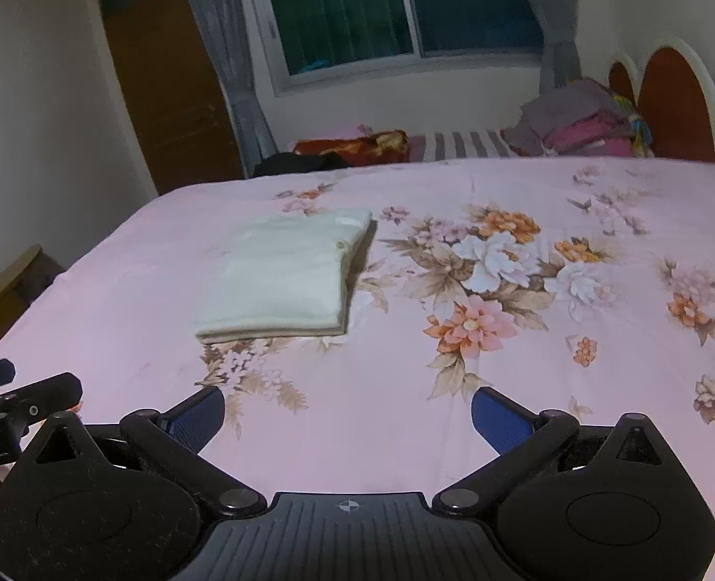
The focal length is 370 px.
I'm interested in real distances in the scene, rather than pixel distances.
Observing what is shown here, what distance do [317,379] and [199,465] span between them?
24.9cm

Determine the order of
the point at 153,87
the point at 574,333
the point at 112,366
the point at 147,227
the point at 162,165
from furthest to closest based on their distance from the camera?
the point at 162,165
the point at 153,87
the point at 147,227
the point at 112,366
the point at 574,333

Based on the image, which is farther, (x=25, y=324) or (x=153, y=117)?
(x=153, y=117)

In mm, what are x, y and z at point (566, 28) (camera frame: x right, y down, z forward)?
(1137, -1414, 1404)

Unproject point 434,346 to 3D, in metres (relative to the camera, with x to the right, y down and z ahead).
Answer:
(0.067, 0.048, 0.319)

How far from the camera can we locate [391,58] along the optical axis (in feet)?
5.937

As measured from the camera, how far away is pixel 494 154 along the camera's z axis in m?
1.541

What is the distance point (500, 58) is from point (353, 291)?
197.4cm

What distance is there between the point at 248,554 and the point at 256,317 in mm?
337

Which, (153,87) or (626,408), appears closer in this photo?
(626,408)

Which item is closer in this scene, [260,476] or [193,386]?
[260,476]

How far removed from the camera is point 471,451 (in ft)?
0.758

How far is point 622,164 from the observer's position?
1.967 feet

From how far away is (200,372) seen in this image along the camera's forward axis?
1.121 feet

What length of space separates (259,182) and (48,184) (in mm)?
1988

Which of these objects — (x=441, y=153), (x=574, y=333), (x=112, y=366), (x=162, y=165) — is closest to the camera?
(x=574, y=333)

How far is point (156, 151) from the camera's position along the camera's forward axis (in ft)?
7.360

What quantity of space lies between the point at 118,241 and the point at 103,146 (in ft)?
6.859

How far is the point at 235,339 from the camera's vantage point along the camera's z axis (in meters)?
0.372

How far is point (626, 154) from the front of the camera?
113.2 centimetres

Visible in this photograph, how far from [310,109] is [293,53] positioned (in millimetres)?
380

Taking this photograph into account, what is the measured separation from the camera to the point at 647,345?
0.864 feet

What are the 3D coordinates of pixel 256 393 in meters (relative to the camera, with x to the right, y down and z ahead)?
(-0.087, 0.090, 0.308)
